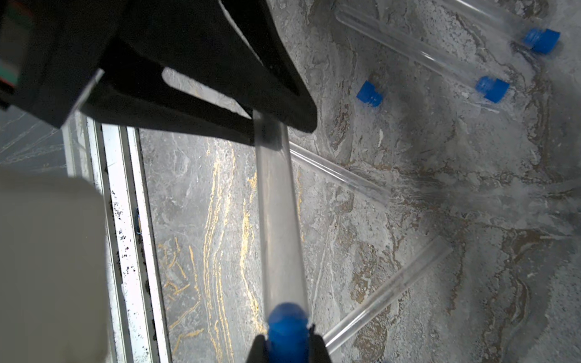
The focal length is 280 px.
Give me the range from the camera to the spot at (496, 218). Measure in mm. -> I'd say 229 millimetres.
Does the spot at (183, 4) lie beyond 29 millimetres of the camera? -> Yep
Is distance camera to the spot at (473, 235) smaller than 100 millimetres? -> Nope
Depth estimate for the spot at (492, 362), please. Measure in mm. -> About 217 millimetres.
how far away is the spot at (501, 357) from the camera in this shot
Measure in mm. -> The camera is 216 millimetres from the spot at (501, 357).
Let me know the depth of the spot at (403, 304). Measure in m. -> It's 0.234 metres away.
